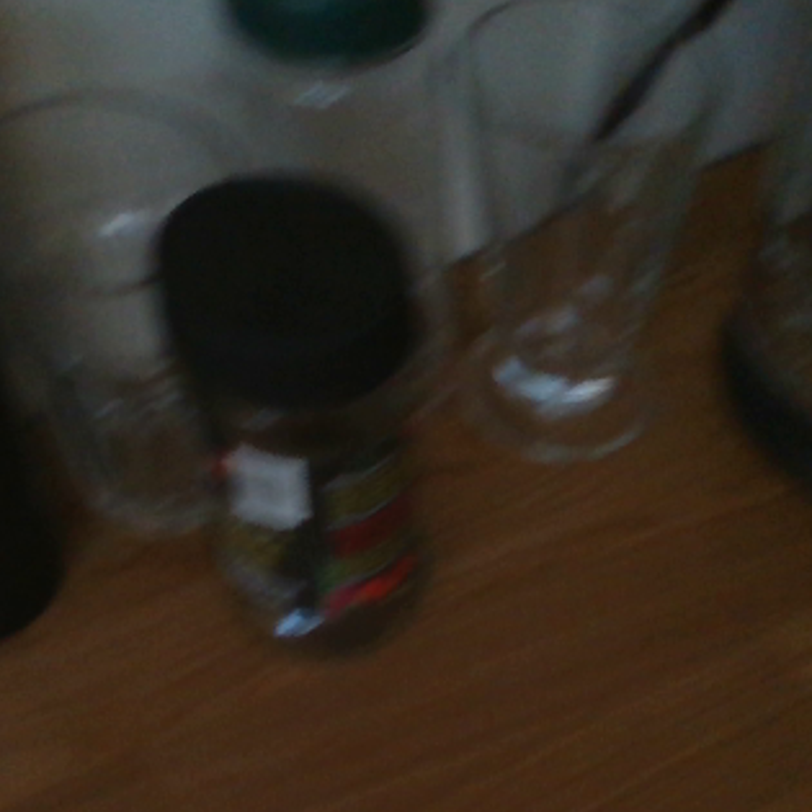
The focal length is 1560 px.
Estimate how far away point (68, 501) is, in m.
0.528
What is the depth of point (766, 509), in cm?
52.2
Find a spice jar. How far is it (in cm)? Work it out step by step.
Position in the image: (292, 315)
Edges: (211, 433), (405, 390)
Size in the image = √((405 - 211)² + (433 - 390)²) = 199 px
Actual size ≈ 4.9 cm
Distance = focal length · actual size / size in the image = 1560 · 4.9 / 199 = 38.4 cm
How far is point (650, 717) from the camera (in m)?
0.481
